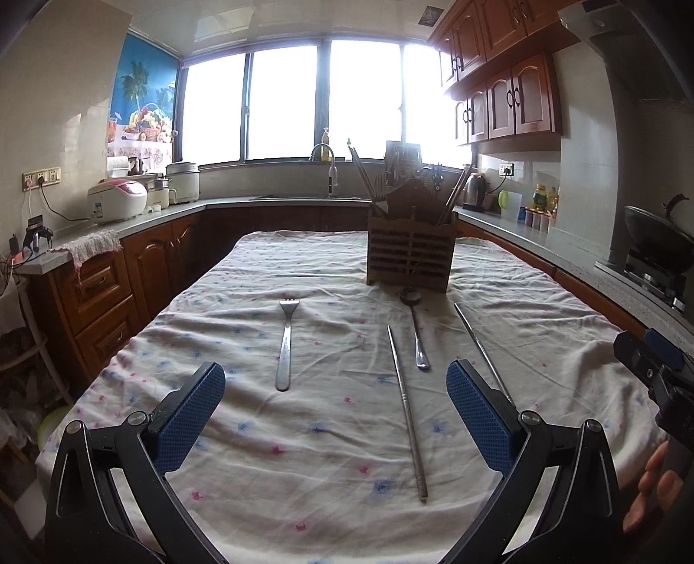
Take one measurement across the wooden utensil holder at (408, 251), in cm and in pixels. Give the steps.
Real span: about 14.3 cm
Edge pixels: (367, 249), (453, 252)
Apparent span = sqrt((453 - 367)^2 + (252 - 249)^2) = 86 px
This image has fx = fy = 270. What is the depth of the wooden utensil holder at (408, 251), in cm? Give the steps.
Distance from the camera = focal length * real span / apparent span = 270 * 14.3 / 86 = 44.9 cm
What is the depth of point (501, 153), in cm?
151.8
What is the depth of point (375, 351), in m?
0.279
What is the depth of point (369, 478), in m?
0.142
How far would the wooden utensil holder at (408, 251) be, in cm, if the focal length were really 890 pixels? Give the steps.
Distance from the camera = focal length * real span / apparent span = 890 * 14.3 / 86 = 148.0 cm
